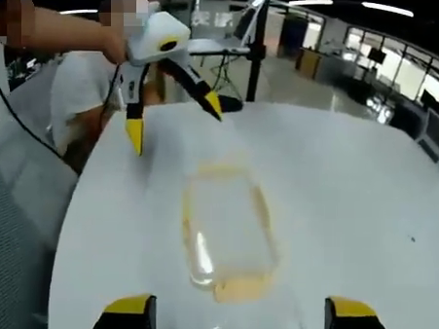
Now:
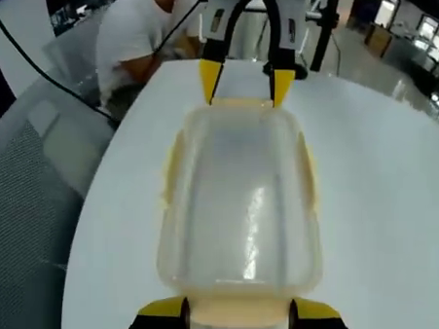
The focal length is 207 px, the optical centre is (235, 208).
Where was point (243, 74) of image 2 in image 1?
[187, 114]
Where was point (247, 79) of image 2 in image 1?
[191, 118]
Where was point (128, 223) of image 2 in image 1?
[103, 256]
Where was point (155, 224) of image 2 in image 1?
[128, 253]
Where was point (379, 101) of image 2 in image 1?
[312, 115]
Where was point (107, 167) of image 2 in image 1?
[75, 210]
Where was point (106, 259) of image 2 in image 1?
[87, 293]
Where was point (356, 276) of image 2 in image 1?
[325, 261]
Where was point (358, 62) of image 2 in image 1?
[292, 88]
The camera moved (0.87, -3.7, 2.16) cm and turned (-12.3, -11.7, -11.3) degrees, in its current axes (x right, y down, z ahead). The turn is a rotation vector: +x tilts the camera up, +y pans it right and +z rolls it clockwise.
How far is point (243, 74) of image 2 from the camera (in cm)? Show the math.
In image 1: (187, 114)
Lens distortion: too large to triangulate
Estimated depth ≈ 37.5 cm
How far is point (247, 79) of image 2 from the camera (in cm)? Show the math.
In image 1: (191, 118)
Lens distortion: too large to triangulate
Estimated depth ≈ 36.5 cm
